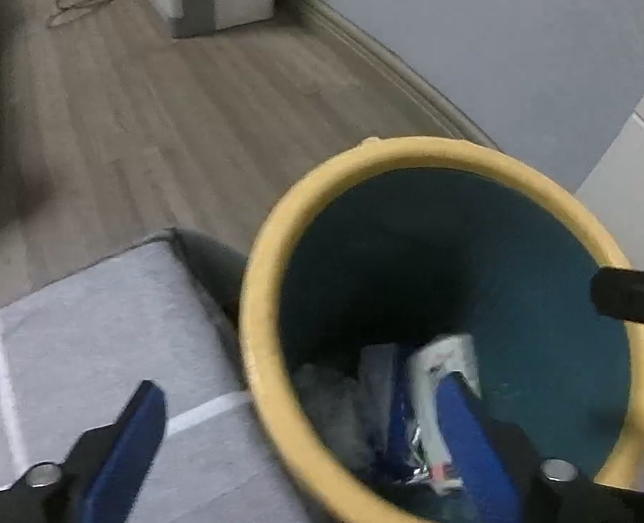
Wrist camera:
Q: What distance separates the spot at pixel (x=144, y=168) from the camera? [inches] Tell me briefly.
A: Depth: 23.4 in.
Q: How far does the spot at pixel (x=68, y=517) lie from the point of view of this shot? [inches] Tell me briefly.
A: About 2.3 in.
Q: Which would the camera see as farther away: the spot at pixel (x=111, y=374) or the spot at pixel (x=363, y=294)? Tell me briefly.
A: Probably the spot at pixel (x=363, y=294).
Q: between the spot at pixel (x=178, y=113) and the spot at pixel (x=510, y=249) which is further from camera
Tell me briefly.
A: Looks like the spot at pixel (x=178, y=113).
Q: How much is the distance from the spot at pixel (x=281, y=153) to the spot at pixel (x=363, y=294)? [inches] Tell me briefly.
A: Close to 13.3 in.
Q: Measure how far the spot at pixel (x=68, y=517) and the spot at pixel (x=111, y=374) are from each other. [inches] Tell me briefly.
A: ~6.4 in
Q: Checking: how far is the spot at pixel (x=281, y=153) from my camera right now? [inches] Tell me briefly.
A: Somewhere near 25.2 in.
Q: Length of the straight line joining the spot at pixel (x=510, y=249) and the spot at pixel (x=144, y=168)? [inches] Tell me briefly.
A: Close to 19.9 in.
